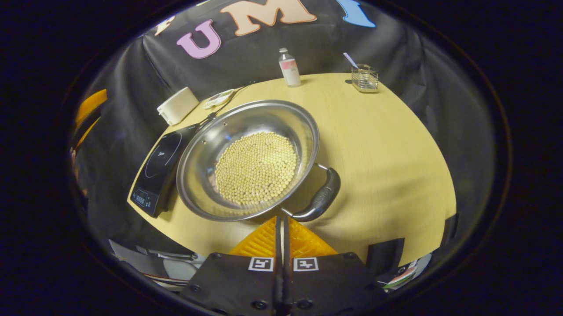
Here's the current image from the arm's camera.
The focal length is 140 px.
### Which is closer to where the photo was taken from, point (357, 85) or point (242, 72)? Tell me briefly.
Comparing point (357, 85) with point (242, 72), the nearer to the camera is point (357, 85).

### Which is closer to where the photo was taken from, point (316, 248) or point (243, 124)? Tell me briefly.
Comparing point (316, 248) with point (243, 124), the nearer to the camera is point (316, 248).

### Which is closer to where the photo was taken from, point (339, 221) or point (352, 171)? Tell me briefly.
Comparing point (339, 221) with point (352, 171), the nearer to the camera is point (339, 221).

### I'd like to know the distance between point (357, 85) and point (339, 221). Tell me briefly.
The real-world distance between point (357, 85) and point (339, 221) is approximately 46.2cm.

### What's the camera depth reading for point (341, 173)? Tell me briefly.
From the lens, point (341, 173) is about 22.8cm away.

### Please give distance of point (242, 72) from point (316, 248). Tell me briefly.
In the real scene, point (242, 72) and point (316, 248) are separated by 81.1cm, point to point.

